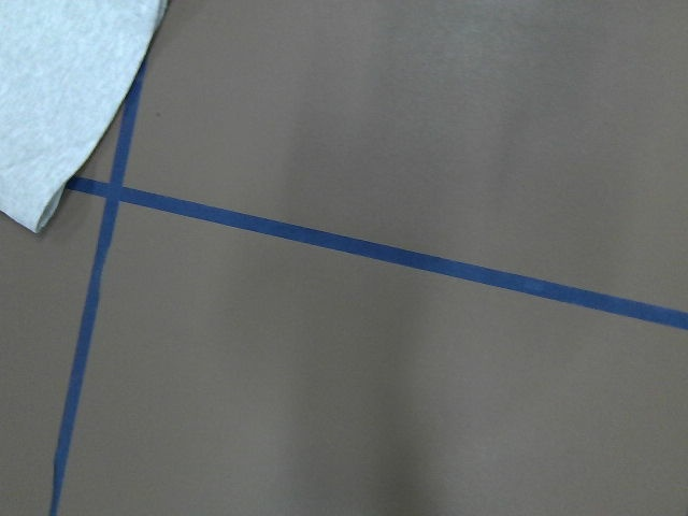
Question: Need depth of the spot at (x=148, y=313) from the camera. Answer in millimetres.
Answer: 337 mm

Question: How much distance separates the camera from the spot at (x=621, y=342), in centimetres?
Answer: 29.9 cm

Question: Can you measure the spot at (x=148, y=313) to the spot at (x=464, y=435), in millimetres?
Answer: 222 mm

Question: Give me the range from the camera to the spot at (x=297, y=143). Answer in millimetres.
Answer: 321 mm

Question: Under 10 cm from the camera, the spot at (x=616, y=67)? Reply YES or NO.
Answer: NO

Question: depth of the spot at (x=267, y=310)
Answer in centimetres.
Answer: 32.6 cm

